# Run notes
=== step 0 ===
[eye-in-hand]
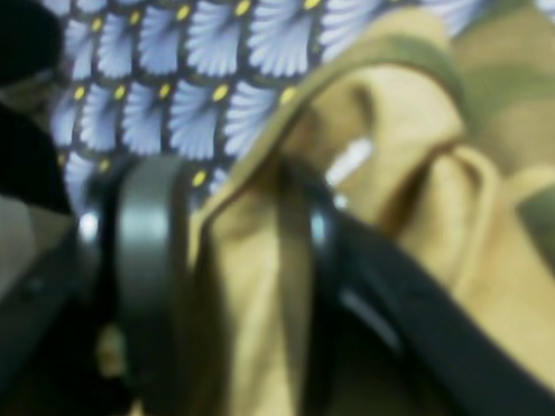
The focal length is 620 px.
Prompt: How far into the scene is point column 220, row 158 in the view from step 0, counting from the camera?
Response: Roughly 0.188 metres.

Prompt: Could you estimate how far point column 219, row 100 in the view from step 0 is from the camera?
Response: Roughly 0.194 metres.

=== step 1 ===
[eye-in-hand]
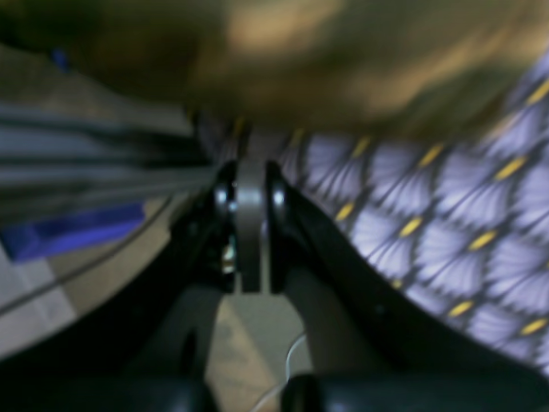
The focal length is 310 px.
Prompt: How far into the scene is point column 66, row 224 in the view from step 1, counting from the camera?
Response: Roughly 0.257 metres.

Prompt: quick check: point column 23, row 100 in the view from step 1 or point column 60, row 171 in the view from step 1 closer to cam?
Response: Point column 60, row 171 in the view from step 1.

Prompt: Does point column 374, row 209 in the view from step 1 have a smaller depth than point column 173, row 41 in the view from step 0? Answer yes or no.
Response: Yes.

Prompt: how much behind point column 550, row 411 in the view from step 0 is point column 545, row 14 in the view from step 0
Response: Roughly 0.061 metres.

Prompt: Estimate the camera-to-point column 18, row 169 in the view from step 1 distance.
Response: Roughly 0.180 metres.

